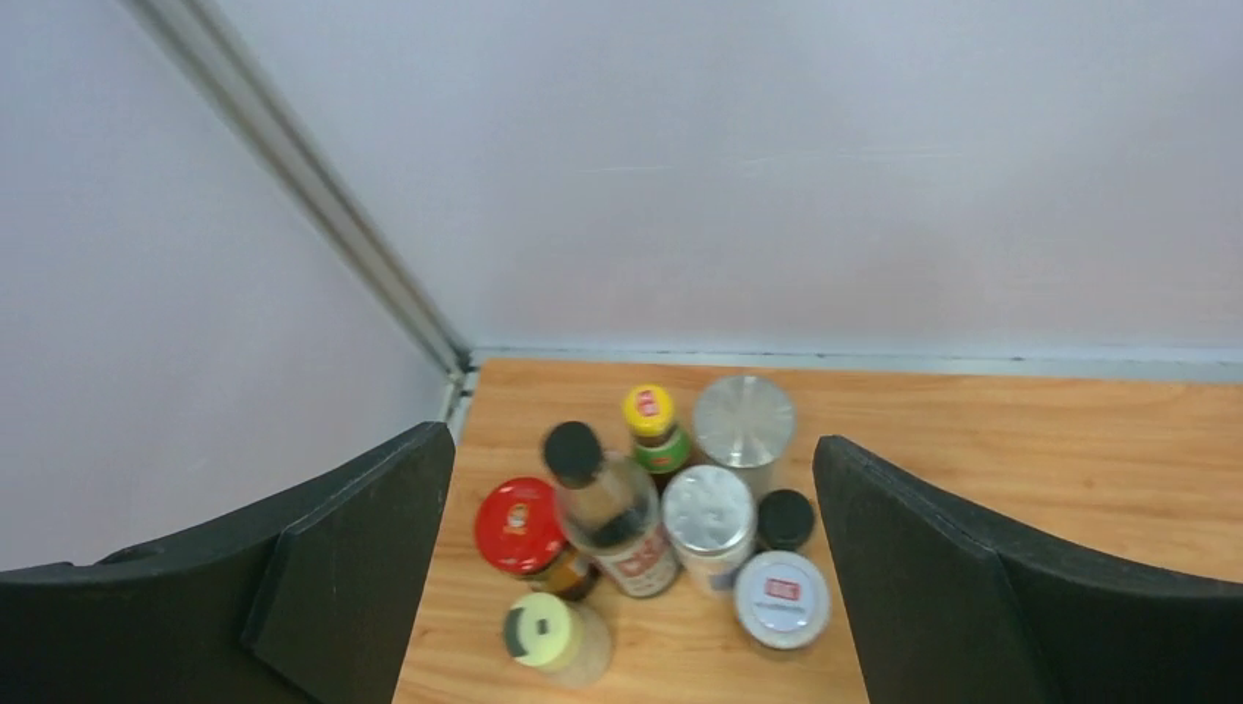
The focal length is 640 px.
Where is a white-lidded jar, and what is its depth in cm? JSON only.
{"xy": [705, 505], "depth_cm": 40.1}
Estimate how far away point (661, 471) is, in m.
0.439
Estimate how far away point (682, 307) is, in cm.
58.6
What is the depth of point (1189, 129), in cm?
36.0
